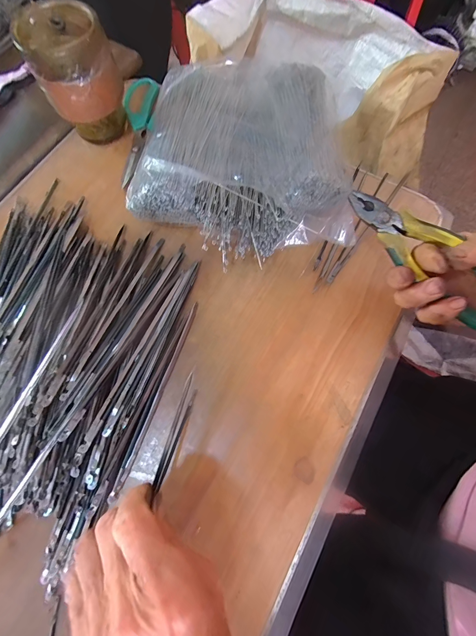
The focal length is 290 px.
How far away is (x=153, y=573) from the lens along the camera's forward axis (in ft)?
0.479

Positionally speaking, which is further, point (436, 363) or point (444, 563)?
point (436, 363)

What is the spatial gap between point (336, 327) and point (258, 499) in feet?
0.579

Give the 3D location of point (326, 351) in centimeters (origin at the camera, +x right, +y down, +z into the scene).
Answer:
(8.8, 3.3, 28.7)

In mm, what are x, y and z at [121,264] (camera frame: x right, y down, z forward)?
(-127, -58, 317)

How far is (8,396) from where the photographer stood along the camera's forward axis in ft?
0.809

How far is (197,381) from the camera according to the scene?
0.923 ft

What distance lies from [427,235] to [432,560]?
0.290m

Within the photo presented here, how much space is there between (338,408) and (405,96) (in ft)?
1.173

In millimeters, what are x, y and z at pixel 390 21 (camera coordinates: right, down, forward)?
(180, -348, 342)

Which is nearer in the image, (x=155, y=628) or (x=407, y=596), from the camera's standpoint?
(x=155, y=628)

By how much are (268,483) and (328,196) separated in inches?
10.96

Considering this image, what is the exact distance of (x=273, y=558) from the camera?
0.238m

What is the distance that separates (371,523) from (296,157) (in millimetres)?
377

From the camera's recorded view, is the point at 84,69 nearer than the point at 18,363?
No

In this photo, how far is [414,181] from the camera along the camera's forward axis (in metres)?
0.400

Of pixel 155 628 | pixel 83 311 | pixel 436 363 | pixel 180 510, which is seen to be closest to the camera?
pixel 155 628

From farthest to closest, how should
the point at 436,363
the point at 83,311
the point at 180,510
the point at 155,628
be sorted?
the point at 436,363
the point at 83,311
the point at 180,510
the point at 155,628

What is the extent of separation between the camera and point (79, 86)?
302mm

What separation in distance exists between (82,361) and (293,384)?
19.5 centimetres

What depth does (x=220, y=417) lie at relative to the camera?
10.83 inches

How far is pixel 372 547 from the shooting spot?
28.7 centimetres

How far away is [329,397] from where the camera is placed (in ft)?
0.891
